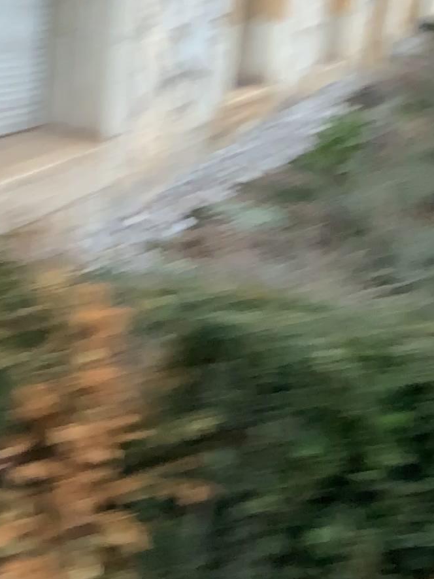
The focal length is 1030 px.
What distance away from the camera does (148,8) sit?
454 cm

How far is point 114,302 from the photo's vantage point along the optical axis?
1.73 metres

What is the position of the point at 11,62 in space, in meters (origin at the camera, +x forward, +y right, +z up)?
(3.95, -0.79, 0.87)

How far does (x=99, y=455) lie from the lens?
1.75 m

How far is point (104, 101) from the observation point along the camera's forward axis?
4.61m

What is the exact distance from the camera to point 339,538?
1.65 meters

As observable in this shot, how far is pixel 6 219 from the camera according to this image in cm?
349

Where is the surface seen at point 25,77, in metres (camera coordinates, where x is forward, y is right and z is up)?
(4.17, -0.77, 0.86)

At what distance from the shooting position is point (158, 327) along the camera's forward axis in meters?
1.74

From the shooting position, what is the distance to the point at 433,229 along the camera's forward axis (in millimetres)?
4167

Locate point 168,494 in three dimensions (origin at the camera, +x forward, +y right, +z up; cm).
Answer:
(182, -8, -36)

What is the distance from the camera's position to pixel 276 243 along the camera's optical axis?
3.88 meters
